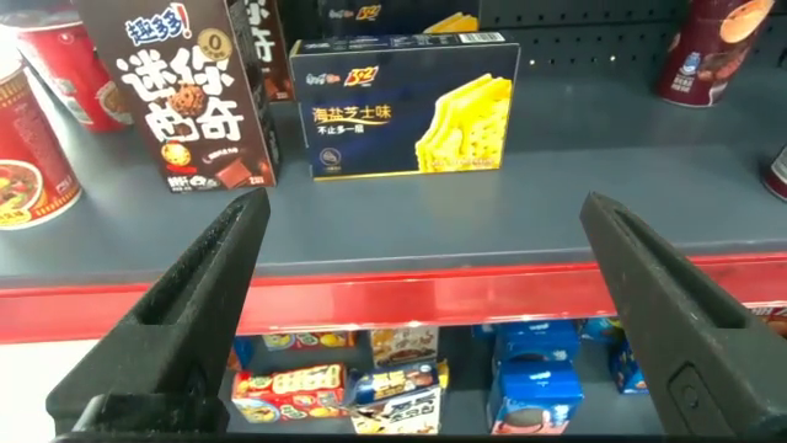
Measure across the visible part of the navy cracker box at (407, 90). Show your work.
Actual size ≈ 10.4 cm
Opposite edges: (404, 36), (412, 173)
Apparent size = √((412 − 404)² + (173 − 36)²) = 137 px
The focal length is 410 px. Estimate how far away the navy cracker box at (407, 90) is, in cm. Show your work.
Depth = focal length × actual size ÷ apparent size = 410 × 10.4 ÷ 137 = 31.1 cm
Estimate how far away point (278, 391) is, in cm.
53.4
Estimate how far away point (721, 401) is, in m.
0.071
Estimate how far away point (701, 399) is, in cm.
7.5
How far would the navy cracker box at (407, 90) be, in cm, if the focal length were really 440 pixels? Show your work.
Depth = focal length × actual size ÷ apparent size = 440 × 10.4 ÷ 137 = 33.4 cm
